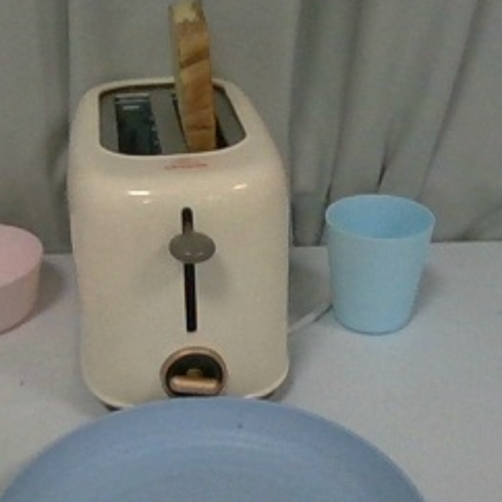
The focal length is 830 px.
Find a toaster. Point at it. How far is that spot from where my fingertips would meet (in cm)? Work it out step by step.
Where the fingertips would meet: pixel (244, 484), depth ≈ 10.0 cm
Toaster: pixel (181, 231), depth ≈ 45.1 cm
Forward = object depth - fingertip depth = 45.1 - 10.0 = 35.1 cm
Right of the fingertips ≈ -0.7 cm
Down from the fingertips ≈ -5.9 cm
Distance = sqrt(forward^2 + right^2 + down^2) = sqrt(35.1^2 + (-0.7)^2 + (-5.9)^2) = 35.6 cm
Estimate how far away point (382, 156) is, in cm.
67.2
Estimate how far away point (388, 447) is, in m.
0.500
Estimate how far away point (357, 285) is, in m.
0.588
